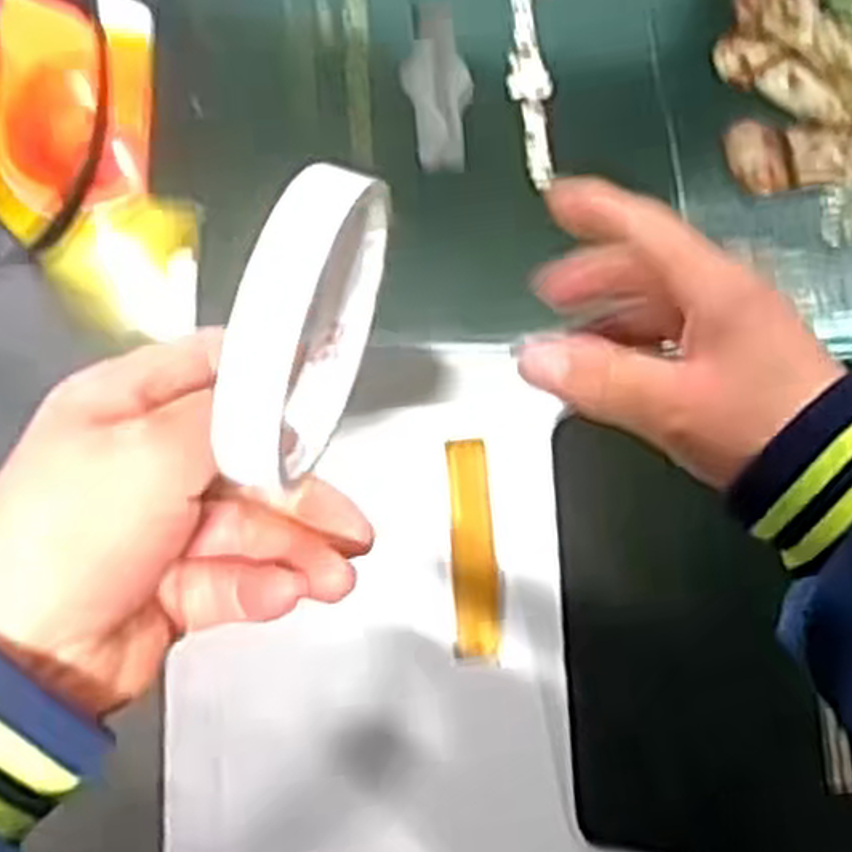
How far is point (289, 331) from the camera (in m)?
0.31
